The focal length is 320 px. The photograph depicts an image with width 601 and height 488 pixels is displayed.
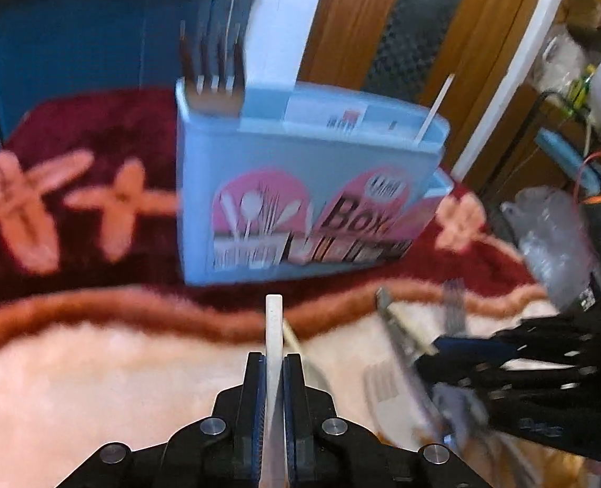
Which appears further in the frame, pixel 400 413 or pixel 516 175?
pixel 516 175

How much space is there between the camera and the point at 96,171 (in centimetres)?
23.6

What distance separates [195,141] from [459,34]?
1457mm

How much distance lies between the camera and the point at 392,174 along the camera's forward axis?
0.581 ft

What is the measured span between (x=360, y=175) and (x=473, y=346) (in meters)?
0.119

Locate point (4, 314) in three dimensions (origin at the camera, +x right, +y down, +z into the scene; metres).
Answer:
(-0.179, 0.037, 0.132)

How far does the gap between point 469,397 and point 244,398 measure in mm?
180

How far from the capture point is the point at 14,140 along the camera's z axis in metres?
0.237

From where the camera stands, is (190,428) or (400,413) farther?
(400,413)

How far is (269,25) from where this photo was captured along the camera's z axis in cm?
126.3

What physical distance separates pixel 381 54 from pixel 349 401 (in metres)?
1.414

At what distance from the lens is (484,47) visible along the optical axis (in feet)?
3.462

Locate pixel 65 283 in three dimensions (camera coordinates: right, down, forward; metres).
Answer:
(-0.146, 0.021, 0.163)

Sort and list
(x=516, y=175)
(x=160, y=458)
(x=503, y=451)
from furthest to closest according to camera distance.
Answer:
(x=516, y=175)
(x=503, y=451)
(x=160, y=458)

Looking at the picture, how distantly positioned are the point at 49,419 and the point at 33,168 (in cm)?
22.9

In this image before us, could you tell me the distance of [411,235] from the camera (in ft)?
0.799

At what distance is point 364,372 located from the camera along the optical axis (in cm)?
18.0

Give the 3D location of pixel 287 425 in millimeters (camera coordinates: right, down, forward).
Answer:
(-3, 54, 86)

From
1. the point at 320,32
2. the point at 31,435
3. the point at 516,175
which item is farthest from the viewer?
the point at 320,32

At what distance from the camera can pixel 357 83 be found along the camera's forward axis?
1311 millimetres

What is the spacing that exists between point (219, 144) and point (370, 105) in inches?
5.10

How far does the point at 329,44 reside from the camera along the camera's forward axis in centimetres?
120.0

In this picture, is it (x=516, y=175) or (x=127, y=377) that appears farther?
(x=516, y=175)
